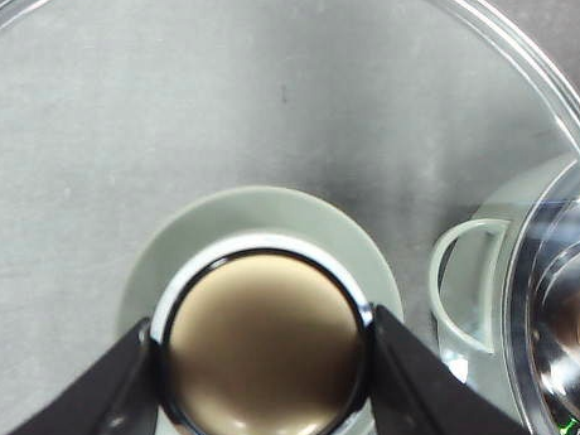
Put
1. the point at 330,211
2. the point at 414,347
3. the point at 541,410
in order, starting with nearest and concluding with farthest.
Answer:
the point at 414,347, the point at 330,211, the point at 541,410

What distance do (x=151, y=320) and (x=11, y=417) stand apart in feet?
1.252

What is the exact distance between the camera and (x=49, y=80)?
18.72 inches

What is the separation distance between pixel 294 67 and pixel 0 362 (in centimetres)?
32.9

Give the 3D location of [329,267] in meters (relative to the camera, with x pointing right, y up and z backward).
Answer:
(0.008, -0.010, -0.115)

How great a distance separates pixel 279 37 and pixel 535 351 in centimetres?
31.7

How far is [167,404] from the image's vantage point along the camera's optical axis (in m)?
0.113

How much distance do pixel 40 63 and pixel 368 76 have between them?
0.912ft

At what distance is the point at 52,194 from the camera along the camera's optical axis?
1.517ft

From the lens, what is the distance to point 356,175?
0.462 meters

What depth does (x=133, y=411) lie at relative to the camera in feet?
0.325

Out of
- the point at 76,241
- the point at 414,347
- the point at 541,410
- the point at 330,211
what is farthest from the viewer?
the point at 76,241

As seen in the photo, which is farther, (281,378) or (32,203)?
(32,203)

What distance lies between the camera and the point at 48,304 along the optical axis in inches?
17.57

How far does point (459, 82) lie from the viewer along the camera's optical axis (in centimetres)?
47.7

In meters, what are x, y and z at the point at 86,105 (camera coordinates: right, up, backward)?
(-0.171, 0.095, -0.474)

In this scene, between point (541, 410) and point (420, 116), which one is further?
point (420, 116)

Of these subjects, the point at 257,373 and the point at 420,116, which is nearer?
the point at 257,373

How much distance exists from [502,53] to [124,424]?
5.83 inches

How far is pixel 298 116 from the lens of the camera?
1.548ft

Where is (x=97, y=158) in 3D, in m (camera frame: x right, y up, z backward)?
(-0.159, 0.049, -0.468)

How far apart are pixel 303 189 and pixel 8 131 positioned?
0.250m

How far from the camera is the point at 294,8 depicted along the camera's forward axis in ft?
1.602
